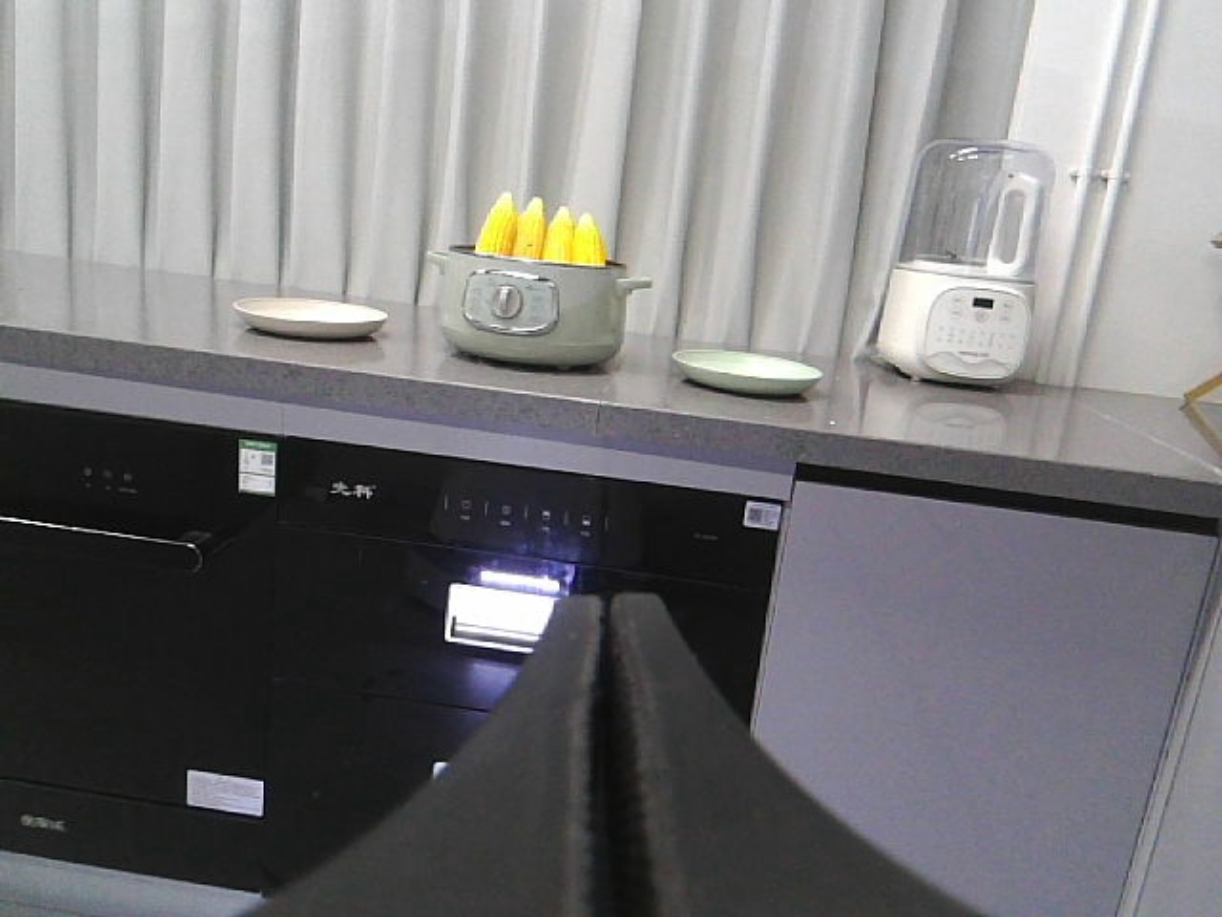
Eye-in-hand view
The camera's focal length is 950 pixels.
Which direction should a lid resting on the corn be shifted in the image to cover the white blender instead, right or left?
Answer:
Right.
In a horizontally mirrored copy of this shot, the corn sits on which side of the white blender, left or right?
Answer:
Right.
